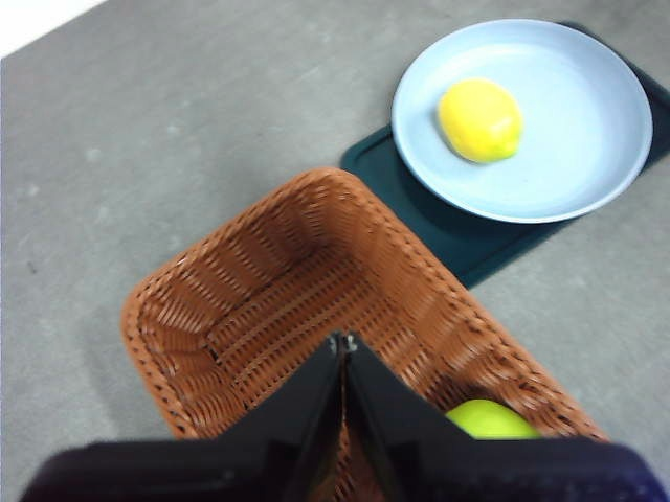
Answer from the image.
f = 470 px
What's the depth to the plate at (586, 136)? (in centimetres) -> 40.9cm.
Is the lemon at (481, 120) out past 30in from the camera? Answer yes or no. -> No.
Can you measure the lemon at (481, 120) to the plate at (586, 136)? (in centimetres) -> 10.5cm.
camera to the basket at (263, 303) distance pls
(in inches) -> 15.0in.
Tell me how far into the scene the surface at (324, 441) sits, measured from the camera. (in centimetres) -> 9.7cm.
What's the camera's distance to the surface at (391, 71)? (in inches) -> 18.8in.
